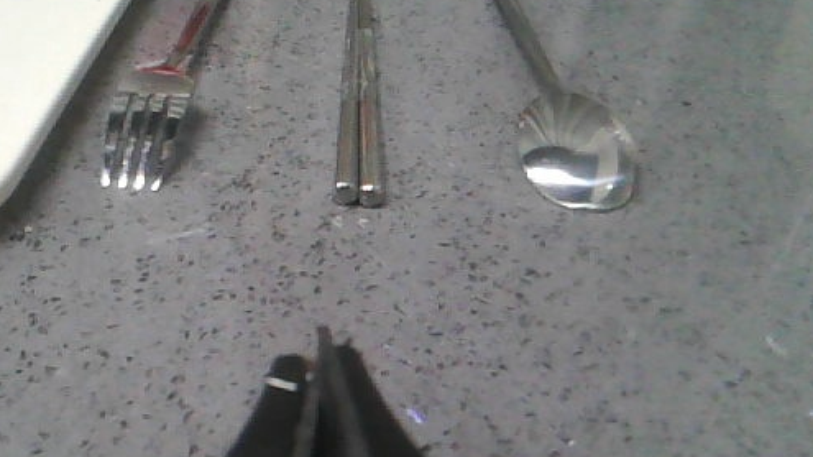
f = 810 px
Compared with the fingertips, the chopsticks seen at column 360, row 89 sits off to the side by 1.5 centimeters to the right.
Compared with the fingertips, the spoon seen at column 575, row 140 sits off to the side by 8.5 centimeters to the right.
